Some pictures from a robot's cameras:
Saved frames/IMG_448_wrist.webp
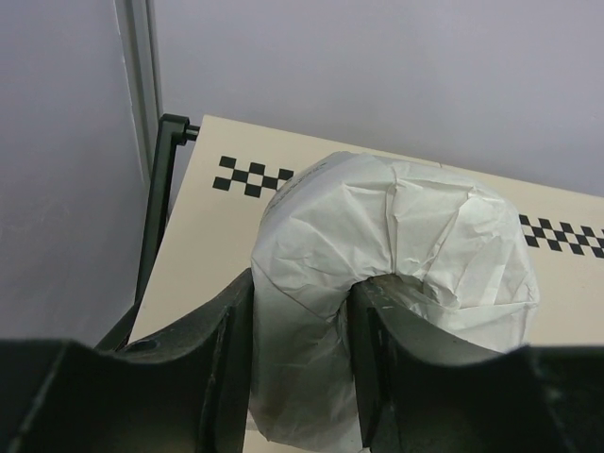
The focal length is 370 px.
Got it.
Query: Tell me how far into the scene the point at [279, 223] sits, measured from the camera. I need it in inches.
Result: about 4.5 in
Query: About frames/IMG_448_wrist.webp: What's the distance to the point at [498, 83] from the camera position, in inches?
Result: about 16.5 in
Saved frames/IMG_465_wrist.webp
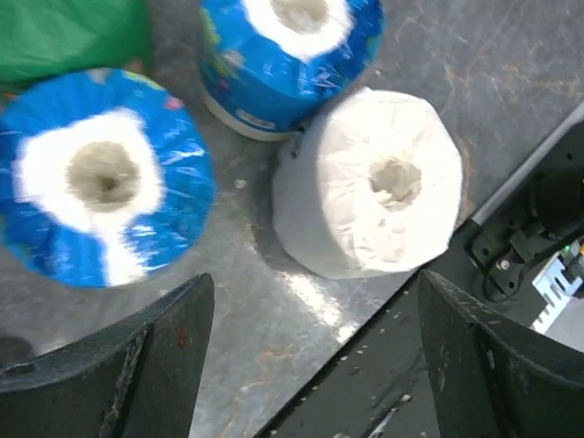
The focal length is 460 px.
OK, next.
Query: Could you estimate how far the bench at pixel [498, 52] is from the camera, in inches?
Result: about 17.0 in
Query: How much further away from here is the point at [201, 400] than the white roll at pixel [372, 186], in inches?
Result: about 1.8 in
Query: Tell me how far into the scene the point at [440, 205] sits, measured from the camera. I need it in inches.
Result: about 10.7 in
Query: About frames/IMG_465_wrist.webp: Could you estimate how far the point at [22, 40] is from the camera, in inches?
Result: about 8.5 in
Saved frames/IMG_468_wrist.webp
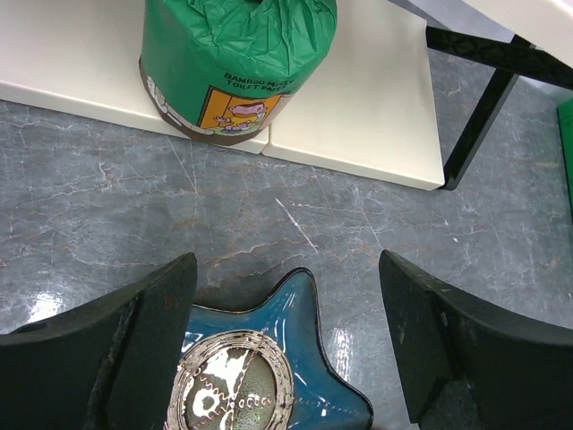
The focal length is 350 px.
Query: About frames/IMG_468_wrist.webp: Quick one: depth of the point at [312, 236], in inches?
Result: about 13.8 in
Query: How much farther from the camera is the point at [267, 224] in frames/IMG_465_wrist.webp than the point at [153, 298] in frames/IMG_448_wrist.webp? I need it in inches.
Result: 5.2 in
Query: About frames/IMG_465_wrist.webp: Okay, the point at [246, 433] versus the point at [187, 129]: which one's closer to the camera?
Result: the point at [187, 129]
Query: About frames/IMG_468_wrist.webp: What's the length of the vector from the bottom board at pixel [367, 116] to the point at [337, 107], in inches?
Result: about 1.6 in
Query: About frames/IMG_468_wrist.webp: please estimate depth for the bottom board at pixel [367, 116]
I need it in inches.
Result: about 15.2 in
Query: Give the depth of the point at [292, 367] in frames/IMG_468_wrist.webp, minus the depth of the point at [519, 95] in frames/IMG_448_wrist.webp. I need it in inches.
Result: -5.1 in
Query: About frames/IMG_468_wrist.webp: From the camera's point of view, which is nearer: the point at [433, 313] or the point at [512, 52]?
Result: the point at [433, 313]
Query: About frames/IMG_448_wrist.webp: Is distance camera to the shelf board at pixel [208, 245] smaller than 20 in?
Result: yes
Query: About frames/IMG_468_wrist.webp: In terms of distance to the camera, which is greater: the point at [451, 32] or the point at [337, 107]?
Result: the point at [451, 32]
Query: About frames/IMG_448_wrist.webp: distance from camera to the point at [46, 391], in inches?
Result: about 1.2 in
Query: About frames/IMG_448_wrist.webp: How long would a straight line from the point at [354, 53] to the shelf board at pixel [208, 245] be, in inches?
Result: about 11.6 in
